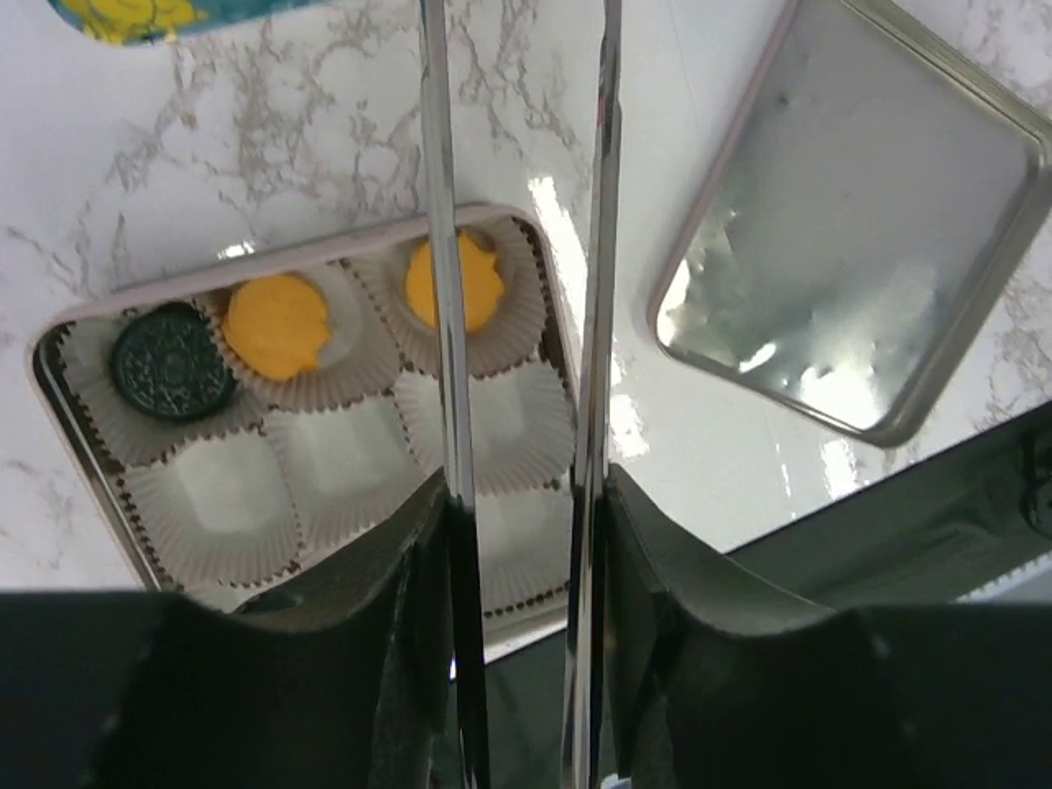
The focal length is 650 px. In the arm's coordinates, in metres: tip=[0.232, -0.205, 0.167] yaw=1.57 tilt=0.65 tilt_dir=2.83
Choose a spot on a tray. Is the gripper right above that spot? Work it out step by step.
Tray: pixel (875, 204)
Going straight down, the gripper lands at: (462, 363)
Offset right in the image ≈ 0.215 m
Offset up in the image ≈ 0.064 m
Image right, in the arm's axes = (cos(yaw), sin(yaw)) = (cos(1.57), sin(1.57)) = (0.001, 1.000)
Image up, in the arm's axes = (-sin(yaw), cos(yaw)) = (-1.000, 0.001)
Move = offset right * image right + offset up * image up = 0.215 * (0.001, 1.000) + 0.064 * (-1.000, 0.001) = (-0.064, 0.215) m
Target = tip + move = (0.232, -0.205) + (-0.064, 0.215) = (0.168, 0.010) m
Distance to move = sqrt((-0.064)^2 + 0.215^2) = 0.224 m
Lined up (within 0.02 m)? 0.224 >= 0.02, so no
